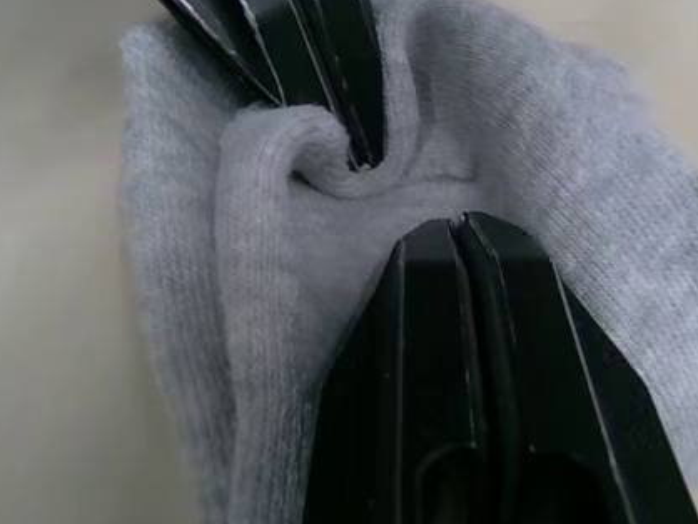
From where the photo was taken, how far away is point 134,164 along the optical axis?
0.097 metres

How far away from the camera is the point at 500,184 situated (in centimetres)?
9.7

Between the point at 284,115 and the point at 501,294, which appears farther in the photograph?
the point at 284,115

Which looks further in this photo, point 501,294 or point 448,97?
point 448,97

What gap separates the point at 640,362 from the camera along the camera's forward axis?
7.7 centimetres

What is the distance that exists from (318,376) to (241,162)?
0.123ft

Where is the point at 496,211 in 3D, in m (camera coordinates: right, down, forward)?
(0.022, -0.008, 0.097)

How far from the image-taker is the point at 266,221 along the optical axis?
9.0 cm

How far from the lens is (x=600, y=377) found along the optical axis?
0.208 ft

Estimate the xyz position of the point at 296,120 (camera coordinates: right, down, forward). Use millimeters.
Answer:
(-8, -22, 100)

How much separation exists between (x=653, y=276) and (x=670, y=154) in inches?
0.81

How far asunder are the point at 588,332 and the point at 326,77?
0.191 feet

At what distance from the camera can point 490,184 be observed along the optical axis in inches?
3.90

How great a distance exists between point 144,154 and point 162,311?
0.082 ft

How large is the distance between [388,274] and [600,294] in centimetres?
2.8

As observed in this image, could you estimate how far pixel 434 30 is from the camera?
106 mm

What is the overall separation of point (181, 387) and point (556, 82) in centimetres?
6.8

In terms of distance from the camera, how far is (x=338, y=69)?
0.102 m

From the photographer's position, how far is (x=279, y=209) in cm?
9.3

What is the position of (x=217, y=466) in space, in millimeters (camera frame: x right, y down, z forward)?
(-15, 23, 79)
